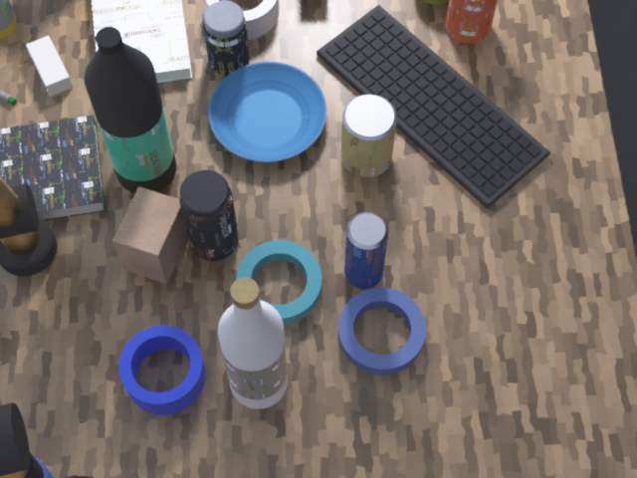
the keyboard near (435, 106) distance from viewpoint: 5 ft
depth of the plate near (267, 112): 5 ft
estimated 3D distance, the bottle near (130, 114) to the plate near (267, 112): 1 ft
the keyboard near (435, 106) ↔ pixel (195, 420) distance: 2 ft
